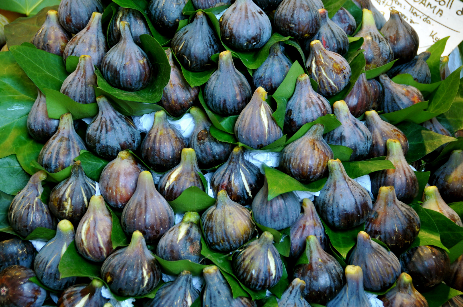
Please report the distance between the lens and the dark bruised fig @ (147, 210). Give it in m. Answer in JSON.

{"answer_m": 0.444}

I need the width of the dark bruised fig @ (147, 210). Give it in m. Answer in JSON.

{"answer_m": 0.045}

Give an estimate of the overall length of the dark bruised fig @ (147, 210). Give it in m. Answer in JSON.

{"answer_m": 0.065}

